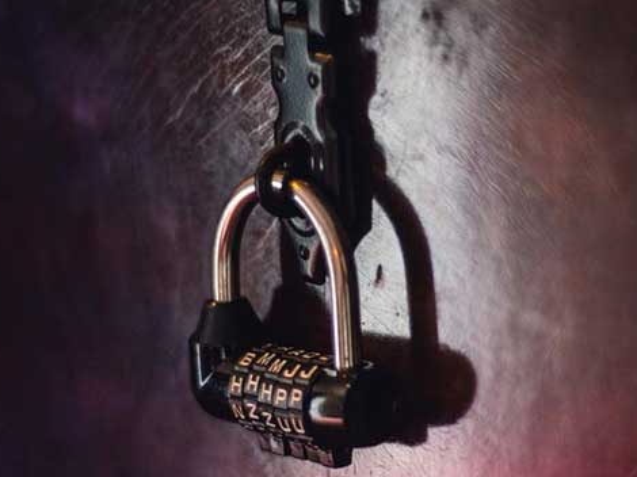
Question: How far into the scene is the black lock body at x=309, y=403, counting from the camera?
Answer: I'd say 0.569 meters.

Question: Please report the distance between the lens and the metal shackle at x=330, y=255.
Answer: About 0.562 meters.

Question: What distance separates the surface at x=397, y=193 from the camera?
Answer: It's roughly 0.588 meters from the lens.

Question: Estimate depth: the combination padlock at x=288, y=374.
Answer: 0.579 meters.

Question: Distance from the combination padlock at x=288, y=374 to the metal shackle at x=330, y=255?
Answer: Roughly 0.048 meters in a straight line.

